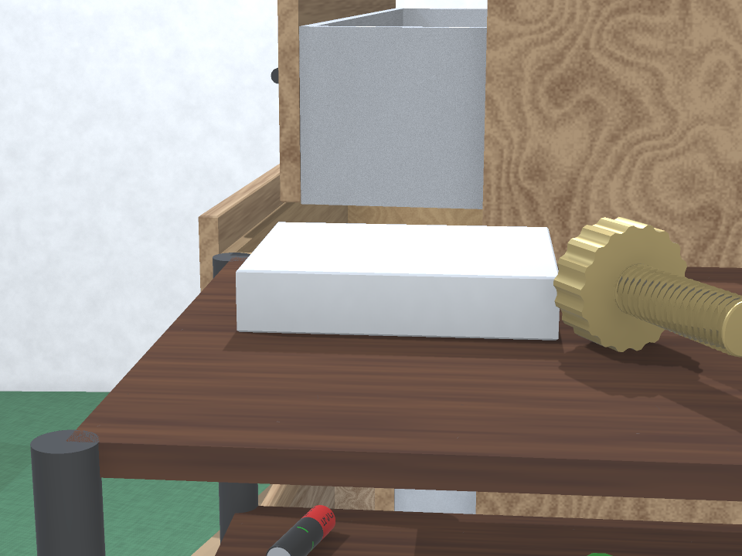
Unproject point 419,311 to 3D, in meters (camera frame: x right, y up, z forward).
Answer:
(0.019, -0.013, 0.490)

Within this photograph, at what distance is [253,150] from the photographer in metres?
3.85

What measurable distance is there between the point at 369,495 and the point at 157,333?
281.9 cm

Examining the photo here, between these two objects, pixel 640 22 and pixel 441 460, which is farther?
pixel 640 22

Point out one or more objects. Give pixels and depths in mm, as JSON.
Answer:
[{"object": "box", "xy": [400, 281], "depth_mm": 488}, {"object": "battery", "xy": [304, 533], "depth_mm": 598}]

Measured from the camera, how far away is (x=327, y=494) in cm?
120.5

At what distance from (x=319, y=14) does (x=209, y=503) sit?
252.2 cm

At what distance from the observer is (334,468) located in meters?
0.38

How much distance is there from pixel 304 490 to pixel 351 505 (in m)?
0.15

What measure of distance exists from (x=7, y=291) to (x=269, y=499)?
3.11 m

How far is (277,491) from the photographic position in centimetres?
104.1

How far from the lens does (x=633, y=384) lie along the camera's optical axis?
0.44 m

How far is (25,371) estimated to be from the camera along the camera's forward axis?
401.4cm

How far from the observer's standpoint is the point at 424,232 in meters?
0.56

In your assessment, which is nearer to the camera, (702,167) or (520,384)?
(520,384)

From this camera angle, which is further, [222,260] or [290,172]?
[290,172]

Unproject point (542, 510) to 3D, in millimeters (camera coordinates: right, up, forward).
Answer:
(103, -139, 762)

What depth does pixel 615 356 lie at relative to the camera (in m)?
0.47
